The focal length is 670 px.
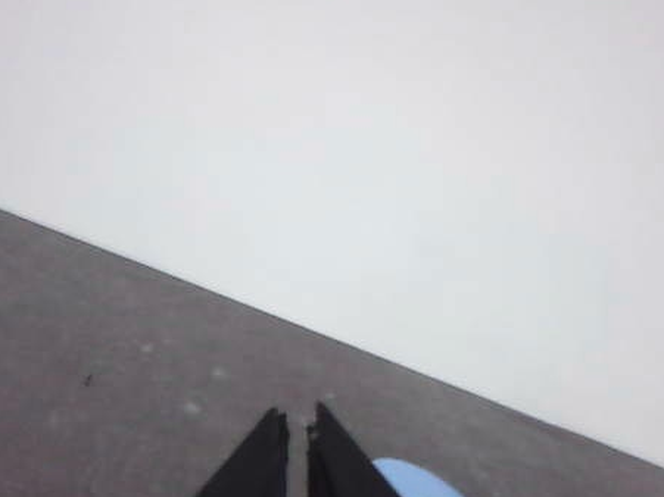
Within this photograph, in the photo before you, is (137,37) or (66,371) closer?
(66,371)

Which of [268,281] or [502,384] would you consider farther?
[502,384]

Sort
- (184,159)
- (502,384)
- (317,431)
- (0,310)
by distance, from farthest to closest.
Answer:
(502,384), (184,159), (0,310), (317,431)

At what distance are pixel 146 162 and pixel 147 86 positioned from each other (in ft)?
0.258

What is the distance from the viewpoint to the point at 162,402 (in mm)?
482

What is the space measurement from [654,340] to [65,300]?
671 mm

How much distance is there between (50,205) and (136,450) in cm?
38.6

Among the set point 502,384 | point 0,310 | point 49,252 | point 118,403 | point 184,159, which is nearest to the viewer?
point 118,403

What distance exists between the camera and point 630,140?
2.464 ft

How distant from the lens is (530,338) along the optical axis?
2.648ft

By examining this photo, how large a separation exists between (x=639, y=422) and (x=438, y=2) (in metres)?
0.569

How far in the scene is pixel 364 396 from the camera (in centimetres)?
66.1

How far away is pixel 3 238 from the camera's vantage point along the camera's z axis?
63.3 cm

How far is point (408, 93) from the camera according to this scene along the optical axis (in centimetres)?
71.0

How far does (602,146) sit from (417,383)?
329mm

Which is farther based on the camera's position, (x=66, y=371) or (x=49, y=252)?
(x=49, y=252)

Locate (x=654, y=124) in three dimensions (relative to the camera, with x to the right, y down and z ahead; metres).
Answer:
(0.346, -0.134, 0.748)

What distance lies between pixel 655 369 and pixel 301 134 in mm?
520

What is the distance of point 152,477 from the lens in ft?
1.301

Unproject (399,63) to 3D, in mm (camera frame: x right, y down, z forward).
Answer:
(69, -190, 701)

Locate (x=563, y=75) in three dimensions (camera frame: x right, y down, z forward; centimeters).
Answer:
(24.1, -18.0, 72.2)

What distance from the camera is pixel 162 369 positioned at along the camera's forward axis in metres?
0.527

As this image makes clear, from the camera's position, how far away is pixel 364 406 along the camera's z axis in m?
0.637
